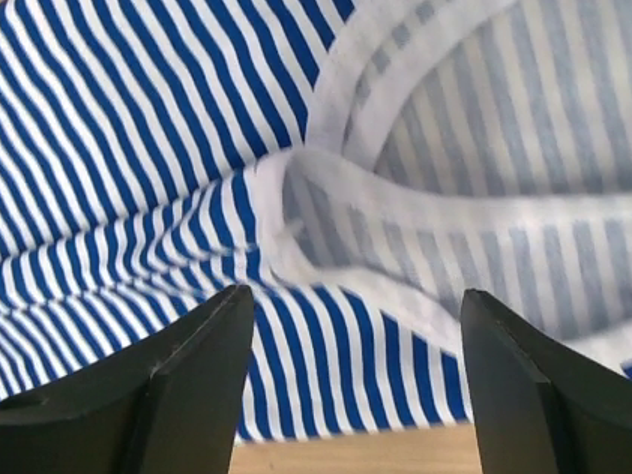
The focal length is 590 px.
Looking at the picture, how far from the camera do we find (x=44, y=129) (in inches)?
9.05

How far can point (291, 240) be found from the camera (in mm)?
188

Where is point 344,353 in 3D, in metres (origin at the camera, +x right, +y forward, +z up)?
(0.011, 0.220, -0.043)

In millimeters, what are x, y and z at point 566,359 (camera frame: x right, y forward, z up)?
(41, 92, -20)

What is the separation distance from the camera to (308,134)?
198 mm

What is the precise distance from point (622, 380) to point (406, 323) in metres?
0.12

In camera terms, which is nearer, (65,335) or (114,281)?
(114,281)

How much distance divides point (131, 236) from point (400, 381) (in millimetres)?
112

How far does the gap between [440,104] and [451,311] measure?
0.07m

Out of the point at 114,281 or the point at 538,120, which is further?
the point at 114,281

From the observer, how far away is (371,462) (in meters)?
0.23

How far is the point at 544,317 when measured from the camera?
0.19 meters

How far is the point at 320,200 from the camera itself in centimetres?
20.0

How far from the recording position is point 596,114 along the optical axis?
6.53 inches

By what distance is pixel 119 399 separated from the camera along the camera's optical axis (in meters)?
0.08

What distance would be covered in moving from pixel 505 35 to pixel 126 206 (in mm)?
148

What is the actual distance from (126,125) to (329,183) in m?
0.08

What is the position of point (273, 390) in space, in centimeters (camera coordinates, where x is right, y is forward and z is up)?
(-1.6, 23.3, -6.0)

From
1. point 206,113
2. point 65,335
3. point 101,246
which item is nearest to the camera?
point 206,113

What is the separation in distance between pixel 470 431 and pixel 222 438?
0.12 meters

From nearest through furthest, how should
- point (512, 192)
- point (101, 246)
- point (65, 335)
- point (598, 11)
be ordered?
point (598, 11), point (512, 192), point (101, 246), point (65, 335)

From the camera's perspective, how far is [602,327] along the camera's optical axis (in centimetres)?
18.5
